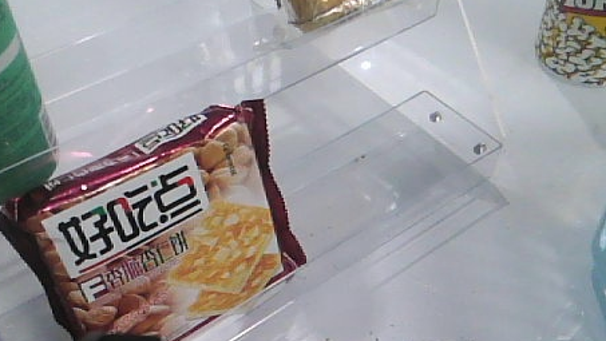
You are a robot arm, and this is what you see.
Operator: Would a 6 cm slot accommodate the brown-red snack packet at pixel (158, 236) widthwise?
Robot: No.
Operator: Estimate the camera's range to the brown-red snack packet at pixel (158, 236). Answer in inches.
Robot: Roughly 13.3 in.
